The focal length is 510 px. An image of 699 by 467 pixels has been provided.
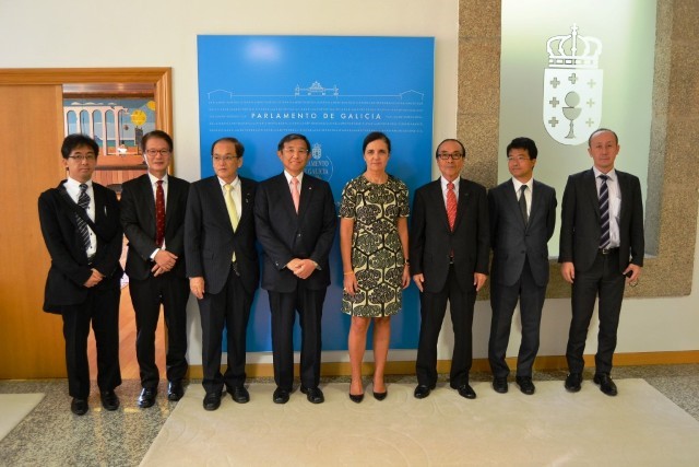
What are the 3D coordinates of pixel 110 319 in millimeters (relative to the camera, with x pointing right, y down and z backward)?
(-1494, 540, -3207)

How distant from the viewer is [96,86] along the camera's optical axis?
4.30 m

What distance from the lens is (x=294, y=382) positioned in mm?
3639

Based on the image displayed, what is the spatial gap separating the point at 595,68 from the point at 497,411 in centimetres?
279

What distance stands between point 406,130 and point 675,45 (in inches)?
81.8

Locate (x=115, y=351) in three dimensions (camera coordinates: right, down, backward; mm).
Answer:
(-1487, 749, -3252)

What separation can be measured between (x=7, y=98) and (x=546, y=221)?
3709mm

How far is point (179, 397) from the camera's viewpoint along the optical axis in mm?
3334

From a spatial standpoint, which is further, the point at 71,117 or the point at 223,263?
the point at 71,117

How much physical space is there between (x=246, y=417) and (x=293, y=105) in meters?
2.05

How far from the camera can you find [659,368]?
12.9ft

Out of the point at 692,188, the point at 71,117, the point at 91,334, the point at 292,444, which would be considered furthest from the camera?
the point at 71,117

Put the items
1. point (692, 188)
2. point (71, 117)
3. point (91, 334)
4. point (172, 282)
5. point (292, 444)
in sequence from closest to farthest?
point (292, 444) < point (172, 282) < point (692, 188) < point (91, 334) < point (71, 117)

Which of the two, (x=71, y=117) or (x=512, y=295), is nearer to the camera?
(x=512, y=295)

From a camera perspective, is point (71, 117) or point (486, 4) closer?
point (486, 4)

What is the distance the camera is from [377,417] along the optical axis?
3064mm

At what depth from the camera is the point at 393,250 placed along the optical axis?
313 centimetres

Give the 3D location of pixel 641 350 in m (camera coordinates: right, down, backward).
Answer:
(2.27, 0.91, -3.98)

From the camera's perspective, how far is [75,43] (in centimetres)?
344

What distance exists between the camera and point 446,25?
3.58m

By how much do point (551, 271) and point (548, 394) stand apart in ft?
2.96

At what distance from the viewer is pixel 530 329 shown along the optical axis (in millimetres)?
3396

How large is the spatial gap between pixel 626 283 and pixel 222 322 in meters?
2.99
